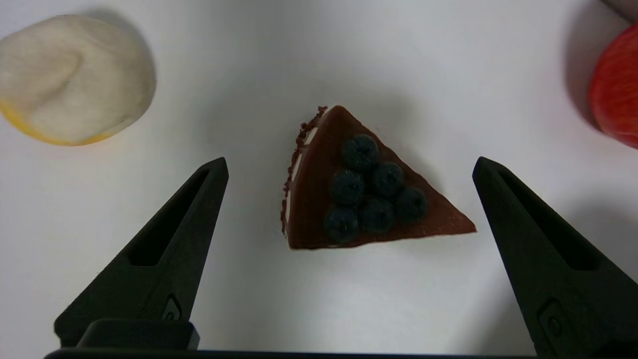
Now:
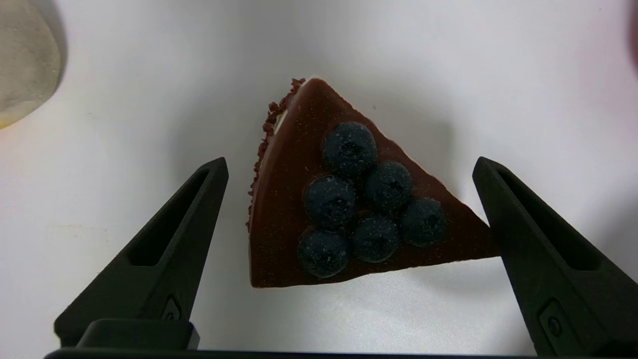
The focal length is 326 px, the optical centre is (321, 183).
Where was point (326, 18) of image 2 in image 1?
[336, 59]
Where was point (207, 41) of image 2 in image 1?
[252, 76]
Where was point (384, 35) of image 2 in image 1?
[378, 71]
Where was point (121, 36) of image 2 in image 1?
[193, 72]
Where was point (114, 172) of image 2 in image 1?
[183, 168]
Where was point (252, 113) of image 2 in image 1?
[283, 126]
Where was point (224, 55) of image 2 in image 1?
[264, 85]
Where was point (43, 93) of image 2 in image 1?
[142, 112]
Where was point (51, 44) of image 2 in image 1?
[151, 79]
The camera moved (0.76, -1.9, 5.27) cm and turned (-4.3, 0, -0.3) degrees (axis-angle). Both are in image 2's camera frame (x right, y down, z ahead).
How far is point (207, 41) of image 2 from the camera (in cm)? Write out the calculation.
Match in image 1: (252, 76)
Lens distortion: small
With the camera's turn undone = (252, 76) rotated by (4.3, 0, 0.3) degrees = (251, 48)
Disparity in x = 251 − 207 = 44 px
Pixels from centre = 251 − 321 = -70 px
Depth = (focal length × move right − pixels from centre × move ahead) / disparity = (326 × 0.76 − (-70) × 5.27) / 44 = (247.76 − (-368.9)) / 44 = 616.66 / 44 = 14.0 cm
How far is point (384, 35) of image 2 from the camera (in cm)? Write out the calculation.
Match in image 1: (378, 71)
Lens distortion: small
With the camera's turn undone = (378, 71) rotated by (4.3, 0, 0.3) degrees = (380, 43)
Disparity in y = 43 − 35 = 8 px, too small to triangulate
Depth by eye ≈ 14.7 cm
